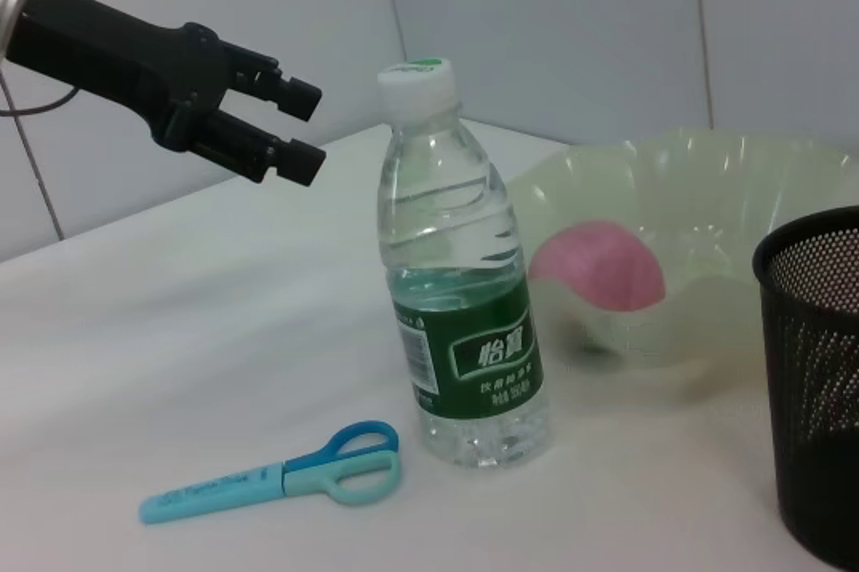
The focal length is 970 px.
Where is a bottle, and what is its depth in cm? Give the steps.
Location: (456, 286)
Opposite edges: (409, 63), (499, 465)
Apparent span = sqrt((499 - 409)**2 + (465 - 63)**2) = 412 px
Physical span ~ 17.7 cm
Depth = focal length * physical span / apparent span = 970 * 17.7 / 412 = 41.7 cm
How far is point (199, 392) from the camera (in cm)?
54.2
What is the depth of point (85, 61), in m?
0.44
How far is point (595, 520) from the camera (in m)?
0.38
